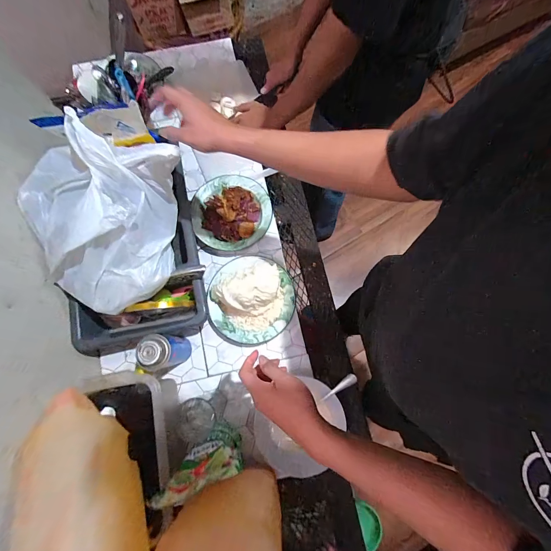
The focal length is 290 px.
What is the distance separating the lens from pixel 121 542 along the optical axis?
39.9 centimetres

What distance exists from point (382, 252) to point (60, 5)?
1918 mm

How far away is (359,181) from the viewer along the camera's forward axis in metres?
0.432

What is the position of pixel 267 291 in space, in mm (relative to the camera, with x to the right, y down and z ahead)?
(-19, 35, 641)

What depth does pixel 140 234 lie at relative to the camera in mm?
569

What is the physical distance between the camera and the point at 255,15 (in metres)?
1.759

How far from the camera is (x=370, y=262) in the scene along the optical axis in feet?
4.986

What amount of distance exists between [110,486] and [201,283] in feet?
1.258

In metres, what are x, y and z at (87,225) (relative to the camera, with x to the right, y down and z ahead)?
(-0.330, -0.087, 0.510)

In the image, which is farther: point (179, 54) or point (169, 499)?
point (179, 54)

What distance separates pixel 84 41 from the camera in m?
1.441

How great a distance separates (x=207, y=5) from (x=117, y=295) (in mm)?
1321

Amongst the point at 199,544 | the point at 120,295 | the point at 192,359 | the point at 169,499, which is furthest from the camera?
the point at 192,359

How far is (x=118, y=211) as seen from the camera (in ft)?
1.596

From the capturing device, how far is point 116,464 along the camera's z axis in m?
0.487

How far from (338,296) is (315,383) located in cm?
89.3

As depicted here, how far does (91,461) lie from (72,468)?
0.026m

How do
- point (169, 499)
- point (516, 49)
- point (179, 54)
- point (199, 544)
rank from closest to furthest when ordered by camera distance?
point (199, 544)
point (169, 499)
point (179, 54)
point (516, 49)

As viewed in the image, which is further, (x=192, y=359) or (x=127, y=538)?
(x=192, y=359)

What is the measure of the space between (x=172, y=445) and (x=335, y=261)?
117.7 centimetres

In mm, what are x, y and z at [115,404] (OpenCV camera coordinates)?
(-328, 265, 595)

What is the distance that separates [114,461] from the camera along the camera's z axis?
19.22 inches

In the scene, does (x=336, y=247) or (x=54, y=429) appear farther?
(x=336, y=247)
